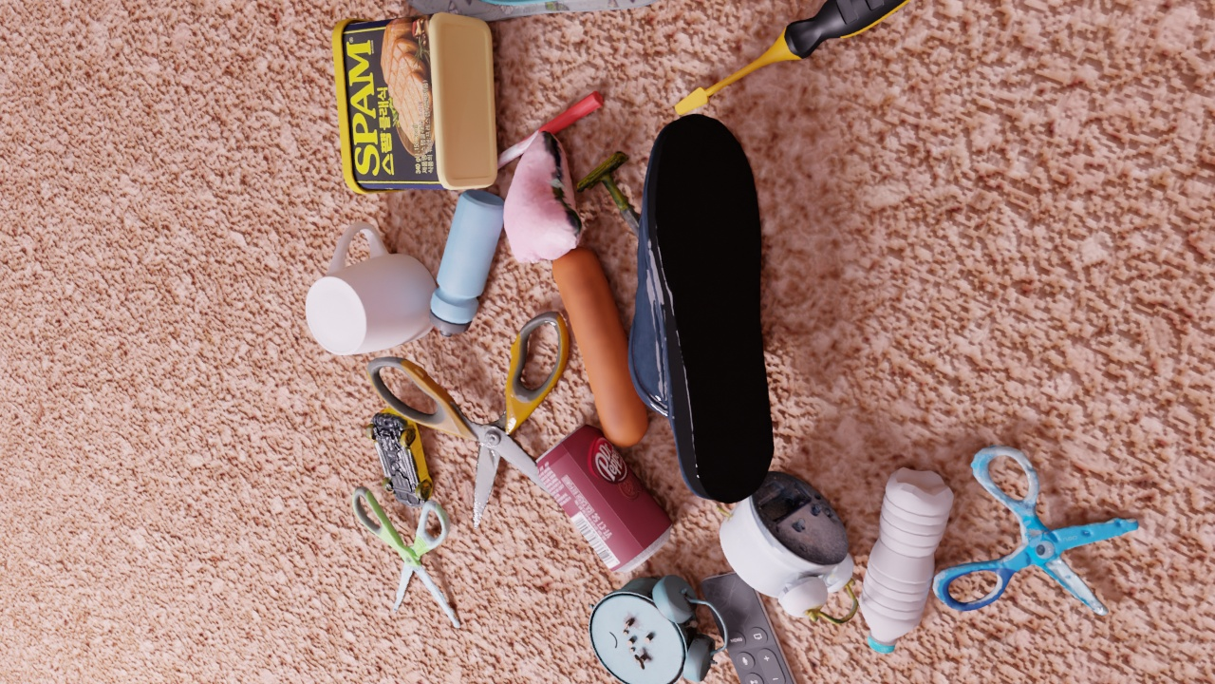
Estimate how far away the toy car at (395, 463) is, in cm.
82.1
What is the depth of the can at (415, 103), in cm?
68.8
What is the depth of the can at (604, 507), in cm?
70.5
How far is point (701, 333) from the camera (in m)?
0.573
